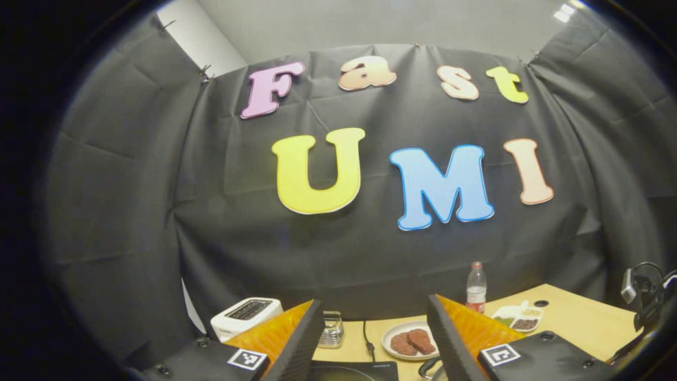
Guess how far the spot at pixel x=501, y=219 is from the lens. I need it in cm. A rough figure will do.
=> 65 cm
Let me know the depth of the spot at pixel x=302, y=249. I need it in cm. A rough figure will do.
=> 74 cm
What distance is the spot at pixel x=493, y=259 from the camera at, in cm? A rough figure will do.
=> 62 cm
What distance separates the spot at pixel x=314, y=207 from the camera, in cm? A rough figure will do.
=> 75 cm
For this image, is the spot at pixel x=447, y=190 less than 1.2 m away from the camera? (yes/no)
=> yes
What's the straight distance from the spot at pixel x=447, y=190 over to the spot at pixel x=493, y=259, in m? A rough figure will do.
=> 0.35 m
